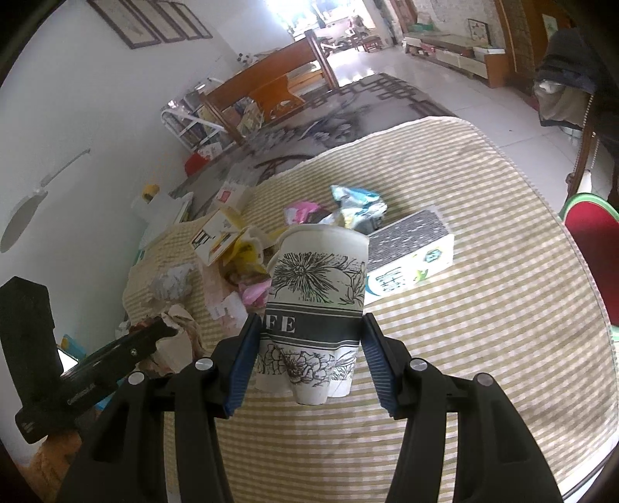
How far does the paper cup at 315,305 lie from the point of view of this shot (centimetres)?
10cm
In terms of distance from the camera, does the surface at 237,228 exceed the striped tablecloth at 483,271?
yes
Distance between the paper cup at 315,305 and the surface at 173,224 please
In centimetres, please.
55cm
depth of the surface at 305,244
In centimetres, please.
11cm
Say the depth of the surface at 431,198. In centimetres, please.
25cm
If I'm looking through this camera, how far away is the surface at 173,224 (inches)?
20in
